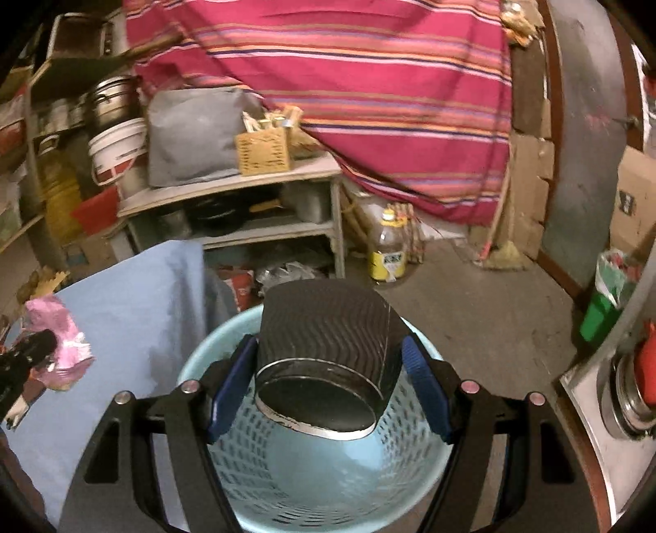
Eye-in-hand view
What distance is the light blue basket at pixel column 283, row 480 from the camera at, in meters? Roughly 0.274 meters.
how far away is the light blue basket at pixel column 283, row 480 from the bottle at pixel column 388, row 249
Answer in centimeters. Roughly 89.0 centimeters.
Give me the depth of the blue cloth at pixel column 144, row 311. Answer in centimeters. Roughly 31.2 centimeters.
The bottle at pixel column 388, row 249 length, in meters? Roughly 0.310 meters.
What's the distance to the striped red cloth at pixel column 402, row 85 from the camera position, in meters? Roughly 0.820 meters.
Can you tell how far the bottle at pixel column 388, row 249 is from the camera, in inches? Roughly 39.7 inches.
